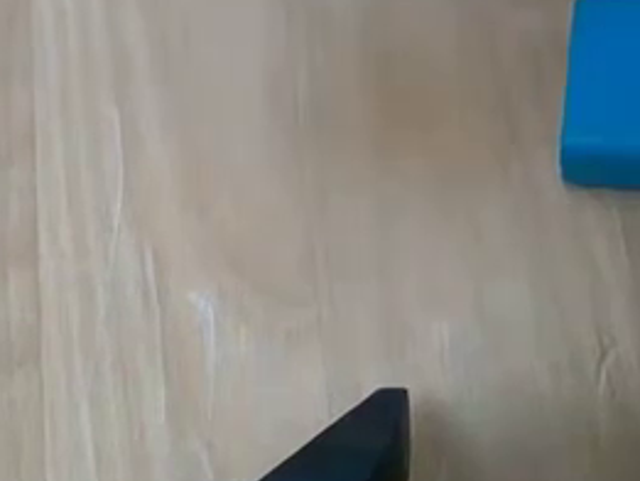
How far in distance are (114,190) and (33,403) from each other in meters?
0.036

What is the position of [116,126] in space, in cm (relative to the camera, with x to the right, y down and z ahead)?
(-3.3, -1.9, 14.2)

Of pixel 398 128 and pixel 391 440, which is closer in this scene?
pixel 391 440

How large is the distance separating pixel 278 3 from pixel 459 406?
0.240 ft

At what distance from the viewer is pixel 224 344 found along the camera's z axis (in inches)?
4.94

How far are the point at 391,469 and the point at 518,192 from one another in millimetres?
49

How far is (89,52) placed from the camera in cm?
14.7

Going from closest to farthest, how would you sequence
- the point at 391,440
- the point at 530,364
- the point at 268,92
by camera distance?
the point at 391,440 < the point at 530,364 < the point at 268,92

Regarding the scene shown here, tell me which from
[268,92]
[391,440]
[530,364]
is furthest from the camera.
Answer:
[268,92]

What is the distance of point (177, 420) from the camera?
12.5 cm

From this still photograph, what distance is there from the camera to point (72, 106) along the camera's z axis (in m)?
0.145

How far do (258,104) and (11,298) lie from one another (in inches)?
2.03

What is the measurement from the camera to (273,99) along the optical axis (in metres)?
0.134

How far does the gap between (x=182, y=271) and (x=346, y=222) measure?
0.028m

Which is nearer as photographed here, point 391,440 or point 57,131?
point 391,440

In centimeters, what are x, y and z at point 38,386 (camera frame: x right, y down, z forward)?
(-4.4, 2.3, 13.4)

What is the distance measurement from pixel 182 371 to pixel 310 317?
22mm

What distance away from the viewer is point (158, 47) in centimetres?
14.3

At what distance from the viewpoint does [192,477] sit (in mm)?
122

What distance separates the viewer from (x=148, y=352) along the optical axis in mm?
129

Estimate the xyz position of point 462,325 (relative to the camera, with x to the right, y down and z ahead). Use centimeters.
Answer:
(2.1, 1.2, 11.5)

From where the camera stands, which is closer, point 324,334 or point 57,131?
point 324,334

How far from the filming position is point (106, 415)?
129 mm
